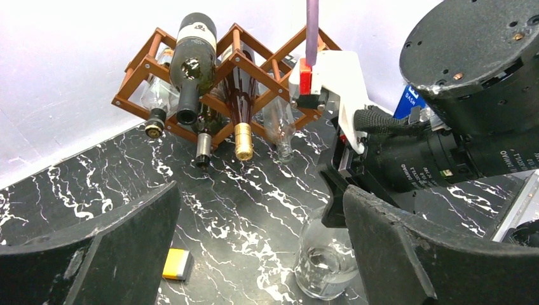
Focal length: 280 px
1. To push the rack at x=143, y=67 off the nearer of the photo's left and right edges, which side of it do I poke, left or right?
right
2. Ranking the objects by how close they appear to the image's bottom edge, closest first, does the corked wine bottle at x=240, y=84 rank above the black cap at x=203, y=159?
no
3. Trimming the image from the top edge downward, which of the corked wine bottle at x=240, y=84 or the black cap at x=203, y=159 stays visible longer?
the black cap
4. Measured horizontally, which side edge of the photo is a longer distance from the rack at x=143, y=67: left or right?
right
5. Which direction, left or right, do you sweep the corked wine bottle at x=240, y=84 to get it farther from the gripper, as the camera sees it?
left
